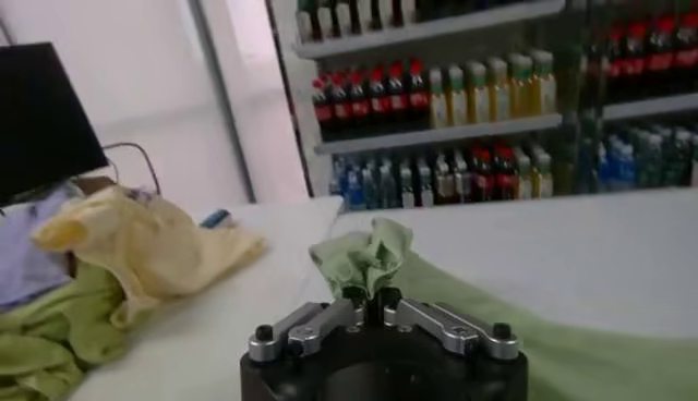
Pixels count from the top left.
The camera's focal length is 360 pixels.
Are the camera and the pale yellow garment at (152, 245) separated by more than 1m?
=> No
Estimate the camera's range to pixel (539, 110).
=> About 1.25m
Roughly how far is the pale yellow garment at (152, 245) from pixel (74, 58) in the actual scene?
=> About 2.39m
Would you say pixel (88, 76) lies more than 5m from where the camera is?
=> No
